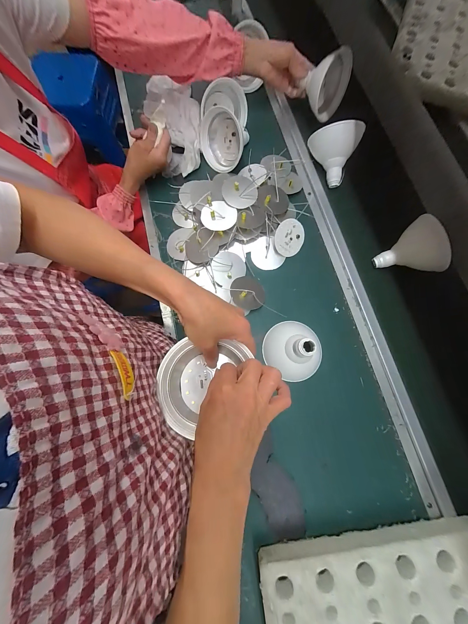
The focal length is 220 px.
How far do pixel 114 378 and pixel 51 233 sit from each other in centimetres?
16.6

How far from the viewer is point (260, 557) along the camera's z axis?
13.74 inches

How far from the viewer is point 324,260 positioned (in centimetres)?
47.9

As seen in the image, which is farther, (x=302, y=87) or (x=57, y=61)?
(x=57, y=61)

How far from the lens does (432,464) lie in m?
0.393

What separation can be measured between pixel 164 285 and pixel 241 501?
0.202 meters

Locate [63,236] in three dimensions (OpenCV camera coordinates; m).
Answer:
(-0.168, -0.075, 0.219)

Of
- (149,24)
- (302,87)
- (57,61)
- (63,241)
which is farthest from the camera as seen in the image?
(57,61)

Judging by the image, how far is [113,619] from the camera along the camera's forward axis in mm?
99

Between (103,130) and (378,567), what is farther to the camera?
(103,130)

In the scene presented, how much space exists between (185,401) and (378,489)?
388 mm

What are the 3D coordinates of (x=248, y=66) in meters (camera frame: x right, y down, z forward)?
(0.032, -0.542, 0.492)

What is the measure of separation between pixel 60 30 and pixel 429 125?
0.777m

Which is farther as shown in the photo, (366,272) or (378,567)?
(366,272)

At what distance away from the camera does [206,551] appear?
0.555 feet

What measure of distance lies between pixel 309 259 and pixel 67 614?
1.669ft

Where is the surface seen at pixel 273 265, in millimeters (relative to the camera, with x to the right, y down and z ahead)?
(84, -100, 480)

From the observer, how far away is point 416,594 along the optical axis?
1.060 feet

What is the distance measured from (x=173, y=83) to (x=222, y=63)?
0.181m

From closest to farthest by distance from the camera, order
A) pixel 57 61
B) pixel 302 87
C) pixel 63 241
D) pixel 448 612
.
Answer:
pixel 63 241 < pixel 448 612 < pixel 302 87 < pixel 57 61

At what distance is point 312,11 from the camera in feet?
2.299

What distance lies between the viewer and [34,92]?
400 millimetres

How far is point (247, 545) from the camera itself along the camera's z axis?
367 mm
